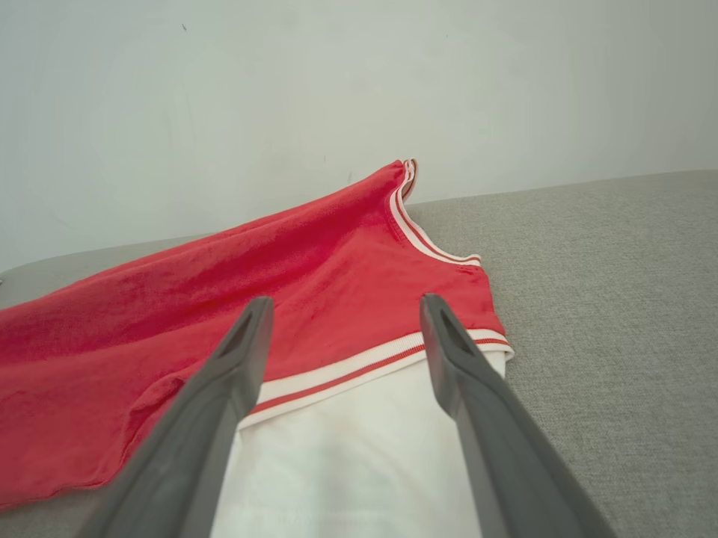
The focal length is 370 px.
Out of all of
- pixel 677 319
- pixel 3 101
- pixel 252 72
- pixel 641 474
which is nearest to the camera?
pixel 641 474

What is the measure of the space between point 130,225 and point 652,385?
783mm

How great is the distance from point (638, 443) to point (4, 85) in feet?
3.01

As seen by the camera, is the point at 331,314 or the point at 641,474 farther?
the point at 331,314

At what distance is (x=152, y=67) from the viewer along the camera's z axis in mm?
556

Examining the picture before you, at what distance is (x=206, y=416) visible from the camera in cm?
7.0

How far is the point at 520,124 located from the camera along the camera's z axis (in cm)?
52.9

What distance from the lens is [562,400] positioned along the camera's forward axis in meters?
0.17

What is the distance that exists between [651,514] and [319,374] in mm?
155

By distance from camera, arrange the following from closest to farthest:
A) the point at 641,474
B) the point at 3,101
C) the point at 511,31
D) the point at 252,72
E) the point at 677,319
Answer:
the point at 641,474 → the point at 677,319 → the point at 511,31 → the point at 252,72 → the point at 3,101

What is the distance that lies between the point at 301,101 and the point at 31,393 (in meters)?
0.48

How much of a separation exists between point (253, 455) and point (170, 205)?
600 mm

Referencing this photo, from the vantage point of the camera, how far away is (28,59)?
0.57 meters

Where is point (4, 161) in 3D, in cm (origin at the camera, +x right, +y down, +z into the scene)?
(-64.9, -19.9, 65.9)

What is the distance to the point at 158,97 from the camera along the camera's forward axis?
57.5 centimetres

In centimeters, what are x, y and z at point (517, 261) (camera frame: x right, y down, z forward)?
(11.9, -0.5, 27.3)

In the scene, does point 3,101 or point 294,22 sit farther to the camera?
point 3,101

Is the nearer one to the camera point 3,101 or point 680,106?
point 680,106

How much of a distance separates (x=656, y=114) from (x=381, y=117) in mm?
374

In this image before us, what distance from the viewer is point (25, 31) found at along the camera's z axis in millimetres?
554

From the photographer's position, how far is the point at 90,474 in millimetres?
175

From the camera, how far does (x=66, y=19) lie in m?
0.54

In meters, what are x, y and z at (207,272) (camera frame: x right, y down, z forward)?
(-0.112, 0.003, 0.272)
